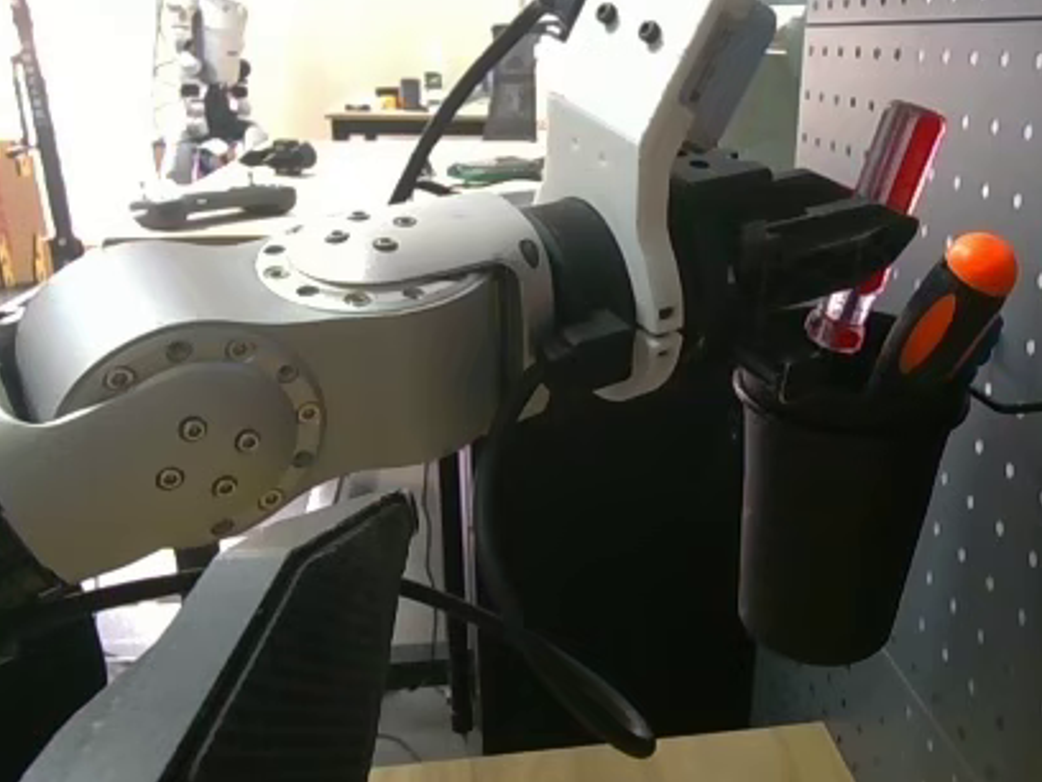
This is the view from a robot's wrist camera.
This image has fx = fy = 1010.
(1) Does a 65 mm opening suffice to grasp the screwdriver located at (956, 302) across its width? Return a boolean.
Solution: true
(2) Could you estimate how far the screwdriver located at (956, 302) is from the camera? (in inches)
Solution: 12.2 in.
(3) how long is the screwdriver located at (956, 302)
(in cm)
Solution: Estimated 5.7 cm.
